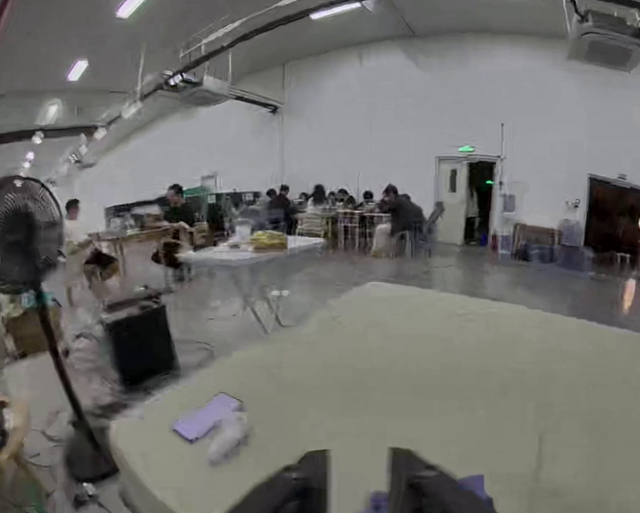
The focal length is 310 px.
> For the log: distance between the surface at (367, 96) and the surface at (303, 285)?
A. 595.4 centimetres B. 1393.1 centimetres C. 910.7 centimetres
A.
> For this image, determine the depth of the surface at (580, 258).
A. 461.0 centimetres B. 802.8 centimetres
A.
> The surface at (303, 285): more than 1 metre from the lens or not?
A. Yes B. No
A.
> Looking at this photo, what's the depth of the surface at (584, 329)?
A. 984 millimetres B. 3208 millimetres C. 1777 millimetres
A.
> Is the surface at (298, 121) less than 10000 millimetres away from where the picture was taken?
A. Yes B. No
A.
